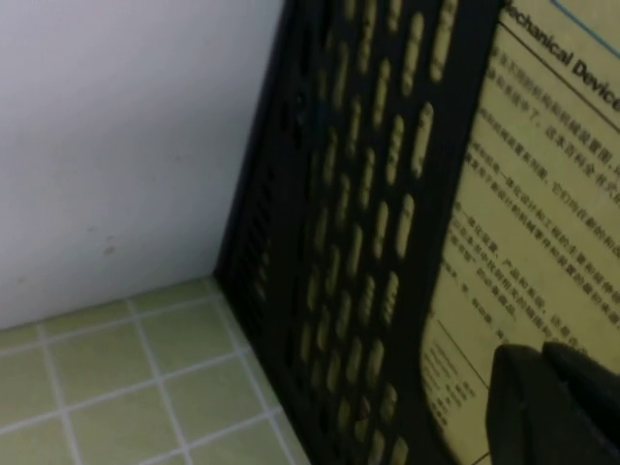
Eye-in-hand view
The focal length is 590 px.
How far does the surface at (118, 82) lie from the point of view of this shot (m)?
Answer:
0.277 m.
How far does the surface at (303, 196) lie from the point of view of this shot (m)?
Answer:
0.289 m.
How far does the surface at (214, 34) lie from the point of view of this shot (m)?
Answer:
0.284 m.
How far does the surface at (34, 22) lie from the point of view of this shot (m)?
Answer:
0.237 m.
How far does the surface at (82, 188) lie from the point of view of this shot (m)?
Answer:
0.310 m.
